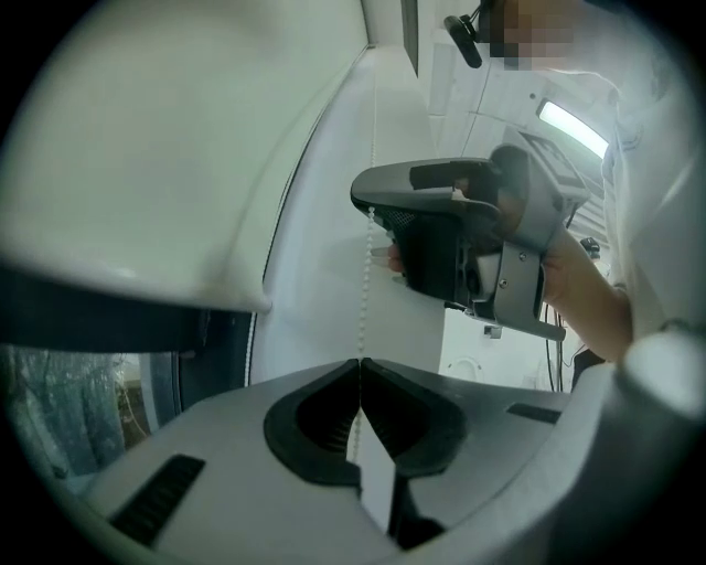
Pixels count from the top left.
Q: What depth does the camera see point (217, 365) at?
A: Point (217, 365) sits about 6.4 in away.
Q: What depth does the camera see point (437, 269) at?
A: Point (437, 269) sits about 4.8 in away.
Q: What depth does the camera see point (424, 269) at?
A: Point (424, 269) sits about 5.0 in away.
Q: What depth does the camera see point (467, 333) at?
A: Point (467, 333) sits about 56.6 in away.
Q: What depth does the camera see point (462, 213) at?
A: Point (462, 213) sits about 3.5 in away.
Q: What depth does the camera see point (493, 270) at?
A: Point (493, 270) sits about 3.2 in away.
